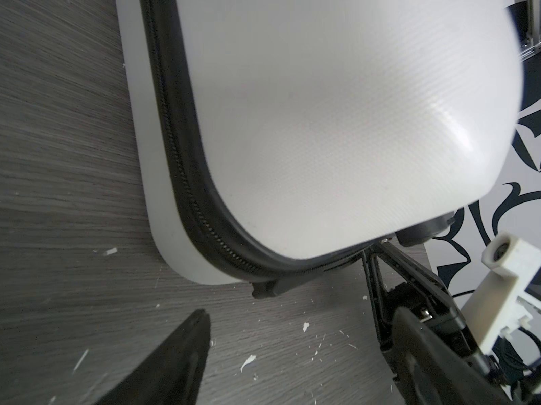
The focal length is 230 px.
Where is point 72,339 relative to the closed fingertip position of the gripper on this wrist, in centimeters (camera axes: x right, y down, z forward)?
(-12.1, 2.5, 5.1)

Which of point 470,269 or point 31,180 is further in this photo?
point 470,269

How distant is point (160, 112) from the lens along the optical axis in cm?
10.1

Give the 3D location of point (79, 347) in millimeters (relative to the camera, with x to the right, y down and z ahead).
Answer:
(-107, 77, 147)

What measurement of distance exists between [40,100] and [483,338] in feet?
1.231

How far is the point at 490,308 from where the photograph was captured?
177 mm

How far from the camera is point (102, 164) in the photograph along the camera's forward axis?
183mm

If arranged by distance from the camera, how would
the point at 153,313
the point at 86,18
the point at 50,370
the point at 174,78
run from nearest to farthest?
the point at 174,78 → the point at 50,370 → the point at 153,313 → the point at 86,18

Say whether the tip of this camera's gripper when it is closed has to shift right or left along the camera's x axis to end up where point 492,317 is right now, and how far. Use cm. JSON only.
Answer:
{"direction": "right", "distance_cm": 17.6}

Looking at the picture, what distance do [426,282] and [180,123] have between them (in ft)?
0.689

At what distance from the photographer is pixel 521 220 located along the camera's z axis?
0.497 meters

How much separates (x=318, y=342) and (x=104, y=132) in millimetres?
278

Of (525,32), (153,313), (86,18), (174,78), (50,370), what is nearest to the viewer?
(174,78)

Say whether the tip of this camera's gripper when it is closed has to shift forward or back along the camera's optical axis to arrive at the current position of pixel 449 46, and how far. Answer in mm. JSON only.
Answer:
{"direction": "back", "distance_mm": 43}

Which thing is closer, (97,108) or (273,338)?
(97,108)

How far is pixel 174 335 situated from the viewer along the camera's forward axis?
0.281 feet

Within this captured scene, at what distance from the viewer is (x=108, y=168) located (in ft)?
0.604

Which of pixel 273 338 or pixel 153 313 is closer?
pixel 153 313

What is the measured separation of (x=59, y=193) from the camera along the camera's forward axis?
163 mm

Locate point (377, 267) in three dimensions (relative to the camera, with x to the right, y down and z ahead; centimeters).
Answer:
(10.3, 5.8, 20.8)

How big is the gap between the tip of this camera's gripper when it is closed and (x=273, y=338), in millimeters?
149

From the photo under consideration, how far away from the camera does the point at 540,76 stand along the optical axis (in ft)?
1.631

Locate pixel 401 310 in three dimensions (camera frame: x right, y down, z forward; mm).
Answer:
(46, 35, 76)

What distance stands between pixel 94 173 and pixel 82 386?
12.2cm

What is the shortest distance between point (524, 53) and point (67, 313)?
0.969m

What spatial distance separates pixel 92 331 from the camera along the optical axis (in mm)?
151

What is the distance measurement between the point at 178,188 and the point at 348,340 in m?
0.287
